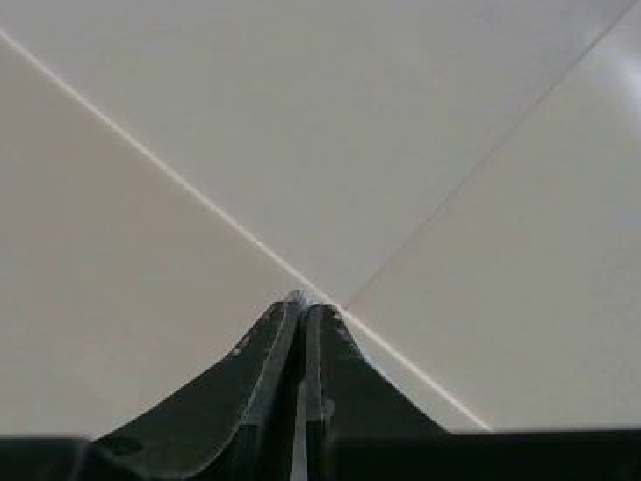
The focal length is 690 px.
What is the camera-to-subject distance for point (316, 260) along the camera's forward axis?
0.804 meters

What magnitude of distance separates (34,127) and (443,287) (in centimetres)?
50.5

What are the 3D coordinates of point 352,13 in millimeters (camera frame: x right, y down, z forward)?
(34, -240, 724)

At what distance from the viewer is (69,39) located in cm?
65.3

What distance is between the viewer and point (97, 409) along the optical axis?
76.5cm

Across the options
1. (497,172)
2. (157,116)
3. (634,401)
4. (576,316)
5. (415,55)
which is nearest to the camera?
(157,116)

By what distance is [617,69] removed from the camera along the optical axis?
824 millimetres

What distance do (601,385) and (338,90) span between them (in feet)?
1.892

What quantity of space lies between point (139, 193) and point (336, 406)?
65.2 centimetres

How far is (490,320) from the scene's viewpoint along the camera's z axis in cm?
89.4

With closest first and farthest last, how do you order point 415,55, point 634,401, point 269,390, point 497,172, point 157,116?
point 269,390 < point 157,116 < point 415,55 < point 497,172 < point 634,401

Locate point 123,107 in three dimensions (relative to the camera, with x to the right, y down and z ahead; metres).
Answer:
(-0.197, -0.133, 0.687)

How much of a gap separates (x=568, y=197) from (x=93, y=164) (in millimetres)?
569

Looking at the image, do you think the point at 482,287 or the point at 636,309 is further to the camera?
the point at 636,309

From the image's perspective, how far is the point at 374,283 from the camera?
0.836 m

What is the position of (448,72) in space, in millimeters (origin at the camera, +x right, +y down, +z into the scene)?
(145, -190, 775)

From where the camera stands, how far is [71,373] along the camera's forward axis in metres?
0.742

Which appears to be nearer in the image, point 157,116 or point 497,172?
point 157,116

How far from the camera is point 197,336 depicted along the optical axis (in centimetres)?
77.1

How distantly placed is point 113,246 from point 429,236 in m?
0.369

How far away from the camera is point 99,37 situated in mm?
660

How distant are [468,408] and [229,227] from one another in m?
0.424

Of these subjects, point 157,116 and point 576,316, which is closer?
point 157,116
